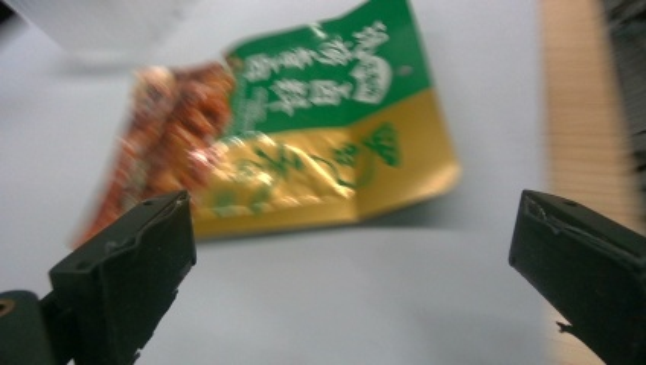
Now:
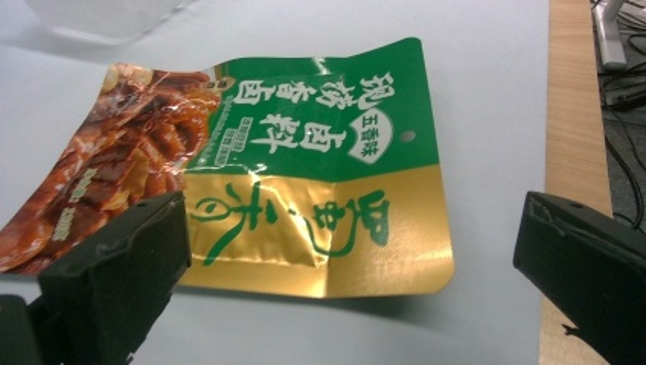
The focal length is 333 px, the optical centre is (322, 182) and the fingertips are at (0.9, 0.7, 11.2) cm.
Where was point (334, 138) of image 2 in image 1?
[339, 88]
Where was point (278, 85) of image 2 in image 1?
[280, 55]
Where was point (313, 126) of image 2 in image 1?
[319, 83]
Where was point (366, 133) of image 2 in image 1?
[367, 78]
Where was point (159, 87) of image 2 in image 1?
[180, 82]
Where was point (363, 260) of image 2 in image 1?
[383, 182]
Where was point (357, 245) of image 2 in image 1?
[376, 172]
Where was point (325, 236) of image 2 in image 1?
[347, 171]
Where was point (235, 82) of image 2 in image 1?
[243, 62]
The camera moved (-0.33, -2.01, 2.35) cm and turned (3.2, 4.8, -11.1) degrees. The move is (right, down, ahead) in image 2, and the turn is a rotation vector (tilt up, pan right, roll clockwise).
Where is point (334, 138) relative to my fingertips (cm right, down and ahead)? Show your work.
Same point in image 1: (339, 88)
Lens distortion: small
With the camera's turn undone = (339, 88) rotated by (-3.2, -4.8, 11.1) degrees = (327, 110)
Disparity in y = 110 − 138 = -28 px
Pixels from centre = 110 − 182 = -72 px
Depth = (focal length × move down − pixels from centre × move ahead) / disparity = (333 × (-2.01) − (-72) × 2.35) / (-28) = (-669.33 − (-169.2)) / (-28) = -500.13 / (-28) = 17.9 cm
Right of the camera = (x − centre x) × depth / focal length = (334 − 322) × 17.9 / 333 = 0.6 cm
Down from the camera = (y − centre y) × depth / focal length = (138 − 182) × 17.9 / 333 = -2.4 cm
Offset = (right, down, depth) − fingertips = (0.6, -2.4, 17.9) − (0.9, 0.7, 11.2) = (-0.3, -3.1, 6.7) cm
If I closed now, would that point be between the fingertips? no
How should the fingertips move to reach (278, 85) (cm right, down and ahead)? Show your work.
Same point in image 1: (280, 55)
Lens distortion: small, but the point shifts too little to triangulate reliably
Estimated depth ≈ 21.6 cm
Right of the camera = (x − centre x) × depth / focal length = (278 − 322) × 21.6 / 333 = -2.9 cm
Down from the camera = (y − centre y) × depth / focal length = (85 − 182) × 21.6 / 333 = -6.3 cm
Offset = (right, down, depth) − fingertips = (-2.9, -6.3, 21.6) − (0.9, 0.7, 11.2) = (-3.8, -7.0, 10.4) cm
If I closed now, would that point be between the fingertips? no
